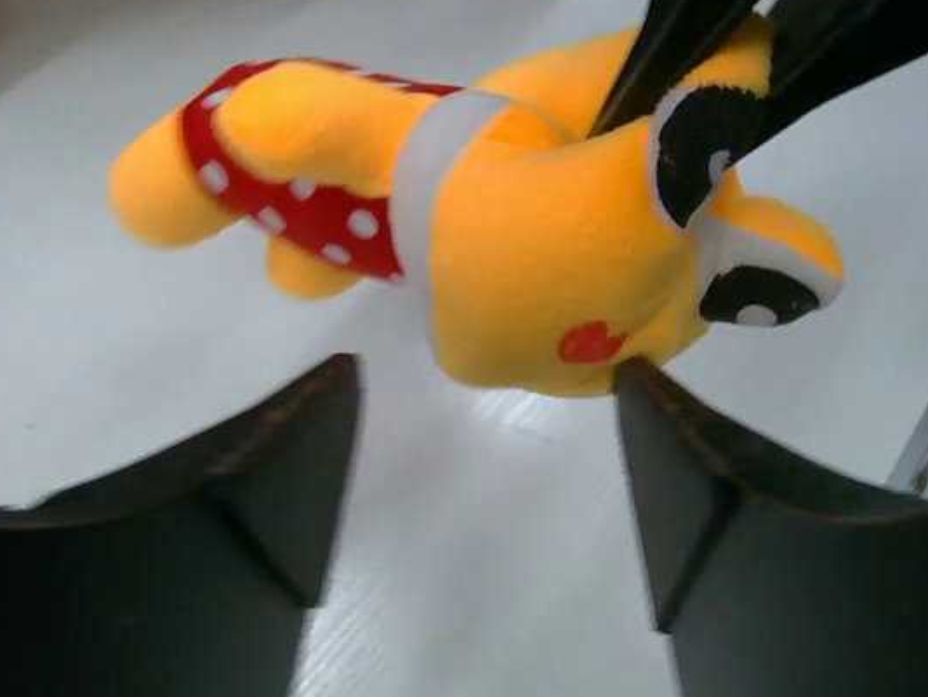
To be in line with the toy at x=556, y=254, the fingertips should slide 1.4 cm right.
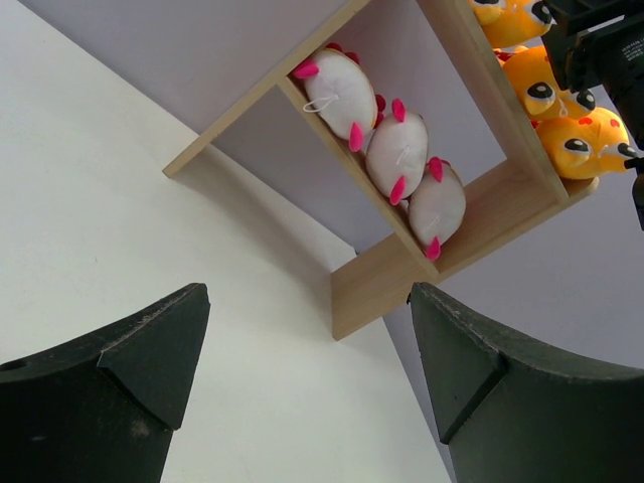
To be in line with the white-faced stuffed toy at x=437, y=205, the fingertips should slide 16.6 cm right.
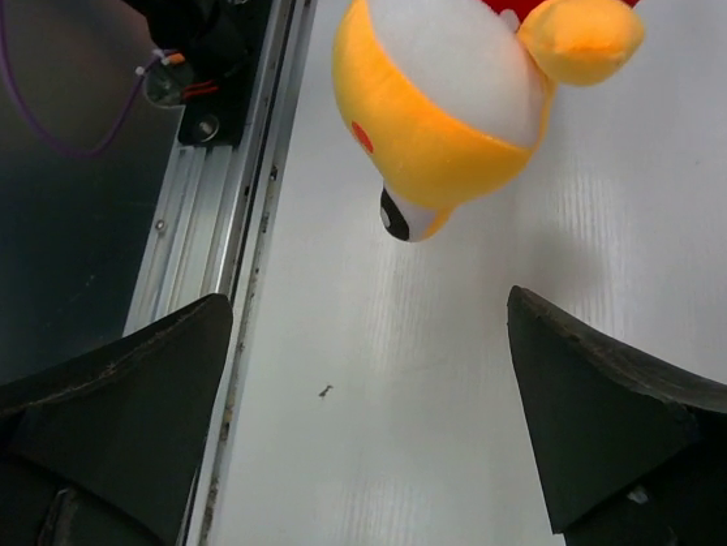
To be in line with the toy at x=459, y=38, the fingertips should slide 3.2 cm right.
